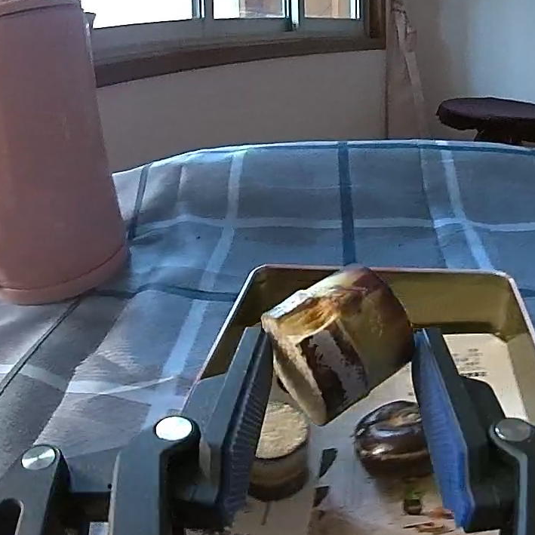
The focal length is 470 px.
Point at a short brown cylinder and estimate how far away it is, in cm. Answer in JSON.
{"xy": [341, 348], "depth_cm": 10.5}
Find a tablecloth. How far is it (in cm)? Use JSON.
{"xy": [409, 198], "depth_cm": 42.4}
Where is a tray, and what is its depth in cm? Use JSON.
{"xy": [533, 348], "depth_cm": 19.6}
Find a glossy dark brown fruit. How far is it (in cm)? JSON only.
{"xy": [395, 439], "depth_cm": 17.0}
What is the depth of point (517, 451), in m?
0.070
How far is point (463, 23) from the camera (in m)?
2.438
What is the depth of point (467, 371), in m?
0.239
